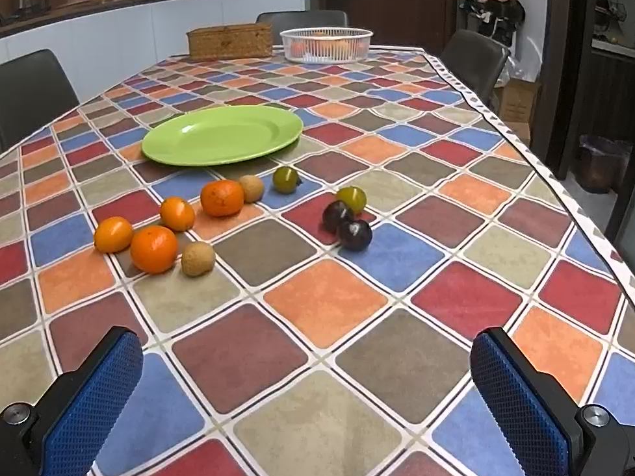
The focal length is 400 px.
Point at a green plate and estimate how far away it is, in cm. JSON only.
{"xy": [227, 133], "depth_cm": 55.7}
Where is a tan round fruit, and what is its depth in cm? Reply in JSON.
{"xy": [197, 256], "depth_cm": 29.7}
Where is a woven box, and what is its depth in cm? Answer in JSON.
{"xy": [248, 39], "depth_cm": 110.8}
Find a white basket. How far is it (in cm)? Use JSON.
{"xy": [317, 45], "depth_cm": 97.4}
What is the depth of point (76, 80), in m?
1.404
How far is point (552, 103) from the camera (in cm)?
176.0
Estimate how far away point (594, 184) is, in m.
1.797
